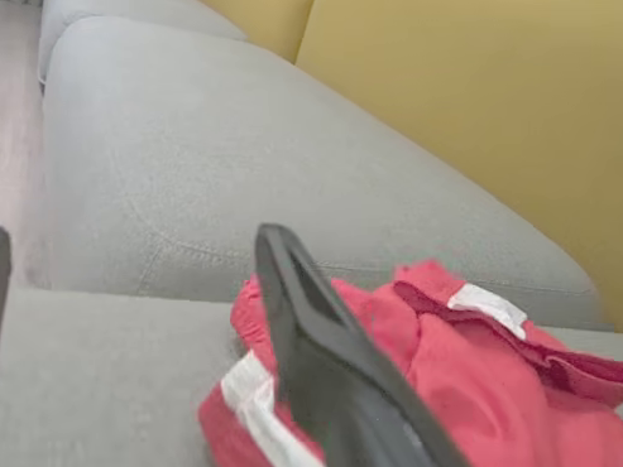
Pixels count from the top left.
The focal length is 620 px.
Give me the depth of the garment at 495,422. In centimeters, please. Maybe 30.0 centimeters.
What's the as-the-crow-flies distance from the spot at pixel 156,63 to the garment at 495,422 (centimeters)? Looks like 85.4 centimeters.
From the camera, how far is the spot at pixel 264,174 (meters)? Looks like 0.676 meters.
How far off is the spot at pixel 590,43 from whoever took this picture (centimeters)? That's 90.5 centimeters.
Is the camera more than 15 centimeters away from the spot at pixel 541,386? yes
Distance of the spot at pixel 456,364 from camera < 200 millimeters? no
